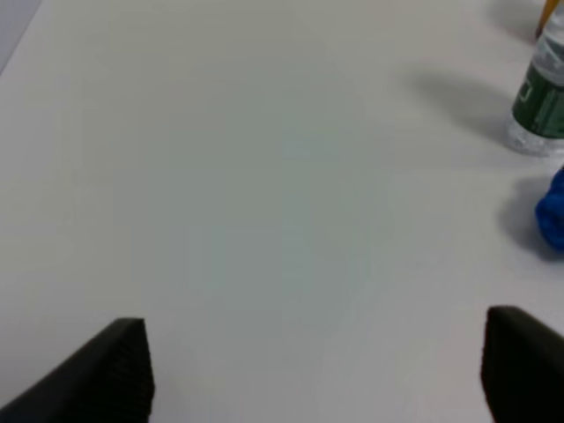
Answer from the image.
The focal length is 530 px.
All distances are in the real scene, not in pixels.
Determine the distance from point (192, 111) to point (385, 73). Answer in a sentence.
In the real scene, point (192, 111) and point (385, 73) are separated by 19.3 cm, point to point.
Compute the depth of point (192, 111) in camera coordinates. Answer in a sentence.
The photo places point (192, 111) at a depth of 50.3 cm.
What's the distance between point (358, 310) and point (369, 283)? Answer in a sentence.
Between point (358, 310) and point (369, 283), the distance is 2.4 cm.
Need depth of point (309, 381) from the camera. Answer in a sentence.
The distance between the lens and point (309, 381) is 34.6 cm.
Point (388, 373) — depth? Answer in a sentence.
From where the picture was taken, point (388, 373) is about 34.8 cm away.
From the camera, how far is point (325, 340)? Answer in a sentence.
Seen from the camera, point (325, 340) lies at a depth of 36.2 cm.
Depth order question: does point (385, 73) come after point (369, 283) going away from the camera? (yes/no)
Yes
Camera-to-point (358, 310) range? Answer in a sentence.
Point (358, 310) is at a depth of 37.5 cm.
